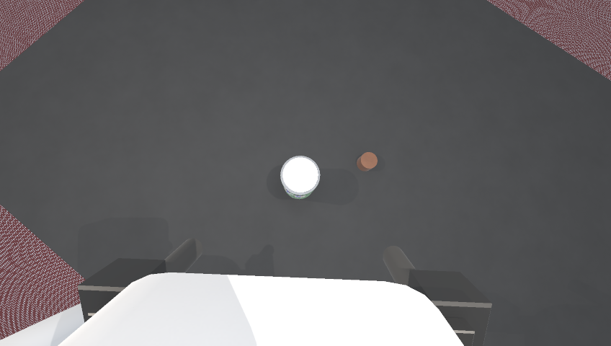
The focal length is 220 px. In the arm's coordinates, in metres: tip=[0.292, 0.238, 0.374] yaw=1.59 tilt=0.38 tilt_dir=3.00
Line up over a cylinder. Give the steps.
Cylinder: at (367, 161)
Where the gripper would land: (294, 223)
Offset right in the image ≈ 0.147 m
Offset up in the image ≈ 0.133 m
Image right, in the arm's axes = (cos(yaw), sin(yaw)) = (cos(1.59), sin(1.59)) = (-0.019, 1.000)
Image up, in the arm's axes = (-sin(yaw), cos(yaw)) = (-1.000, -0.019)
Move = offset right · image right + offset up · image up = 0.147 · (-0.019, 1.000) + 0.133 · (-1.000, -0.019) = (-0.136, 0.144) m
Target = tip + move = (0.292, 0.238) + (-0.136, 0.144) = (0.156, 0.382) m
Length of the move = √((-0.136)² + 0.144²) = 0.198 m
Lined up before the move (within 0.02 m)? 0.198 ≥ 0.02, so no
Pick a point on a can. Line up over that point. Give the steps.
Can: at (300, 176)
Where the gripper would land: (294, 223)
Offset right in the image ≈ 0.007 m
Offset up in the image ≈ 0.080 m
Image right, in the arm's axes = (cos(yaw), sin(yaw)) = (cos(1.59), sin(1.59)) = (-0.019, 1.000)
Image up, in the arm's axes = (-sin(yaw), cos(yaw)) = (-1.000, -0.019)
Move = offset right · image right + offset up · image up = 0.007 · (-0.019, 1.000) + 0.080 · (-1.000, -0.019) = (-0.080, 0.005) m
Target = tip + move = (0.292, 0.238) + (-0.080, 0.005) = (0.212, 0.243) m
Length of the move = √((-0.080)² + 0.005²) = 0.080 m
Lined up before the move (within 0.02 m)? 0.080 ≥ 0.02, so no
